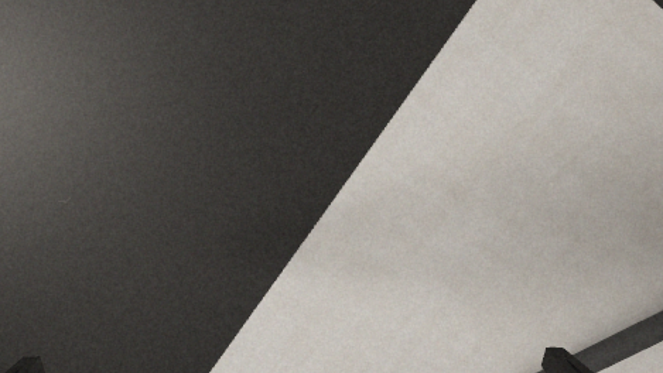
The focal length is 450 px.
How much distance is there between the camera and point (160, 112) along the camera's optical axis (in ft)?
0.40

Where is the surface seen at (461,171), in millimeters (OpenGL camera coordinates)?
(38, 4, -138)

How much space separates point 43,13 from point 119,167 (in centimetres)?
4.3

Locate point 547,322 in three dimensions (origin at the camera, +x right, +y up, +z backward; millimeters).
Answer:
(75, -48, -162)

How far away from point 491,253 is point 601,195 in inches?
1.46

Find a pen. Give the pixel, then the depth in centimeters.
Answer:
(636, 338), 16.0 centimeters

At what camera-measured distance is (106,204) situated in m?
0.13

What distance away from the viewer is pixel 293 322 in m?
0.15

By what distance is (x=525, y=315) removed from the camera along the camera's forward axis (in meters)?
0.16

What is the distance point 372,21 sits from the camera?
12.0 cm

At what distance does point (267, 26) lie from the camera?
11.7cm

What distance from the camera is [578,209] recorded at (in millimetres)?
147

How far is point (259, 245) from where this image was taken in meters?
0.14

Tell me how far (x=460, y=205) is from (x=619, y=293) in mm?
70

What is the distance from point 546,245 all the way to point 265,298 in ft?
0.30
